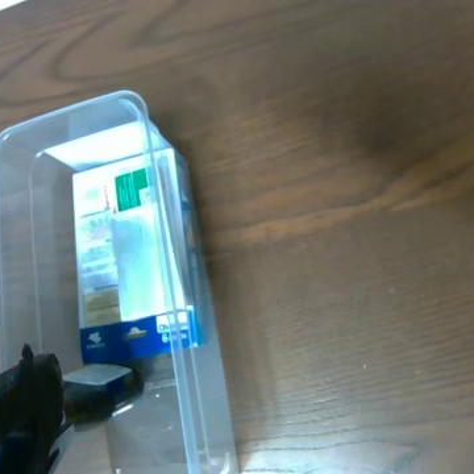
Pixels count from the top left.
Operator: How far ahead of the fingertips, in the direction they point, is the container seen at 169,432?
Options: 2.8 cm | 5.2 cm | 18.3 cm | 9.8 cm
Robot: 18.3 cm
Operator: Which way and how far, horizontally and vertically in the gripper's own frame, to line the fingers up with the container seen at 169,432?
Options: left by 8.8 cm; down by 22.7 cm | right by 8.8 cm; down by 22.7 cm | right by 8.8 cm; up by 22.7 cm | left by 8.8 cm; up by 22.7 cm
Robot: left by 8.8 cm; down by 22.7 cm
